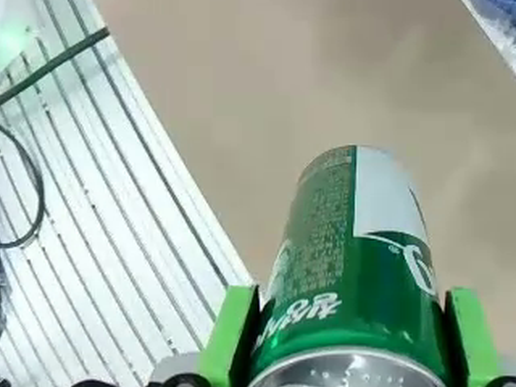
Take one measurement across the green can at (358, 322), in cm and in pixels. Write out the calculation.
True size ≈ 4.2 cm
Opposite edges: (256, 339), (439, 309)
Size in the image = √((439 - 256)² + (339 - 309)²) = 185 px
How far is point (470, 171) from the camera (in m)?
0.353
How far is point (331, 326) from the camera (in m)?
0.109
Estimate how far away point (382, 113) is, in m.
0.366
